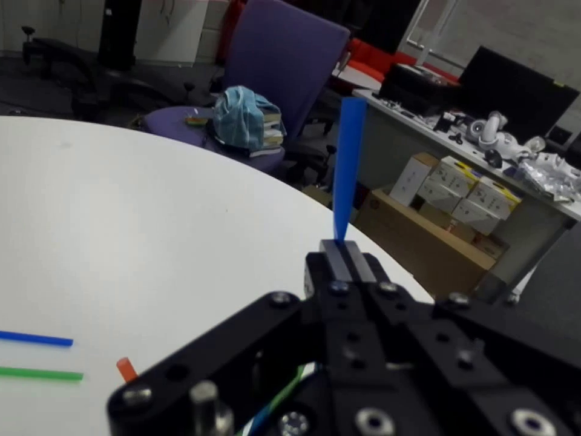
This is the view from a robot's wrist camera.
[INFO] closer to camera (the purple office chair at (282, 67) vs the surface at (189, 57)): purple office chair at (282, 67)
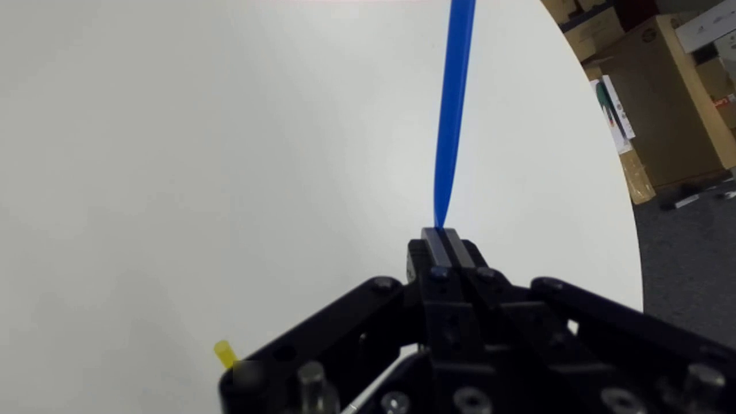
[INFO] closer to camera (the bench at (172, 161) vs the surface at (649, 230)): bench at (172, 161)
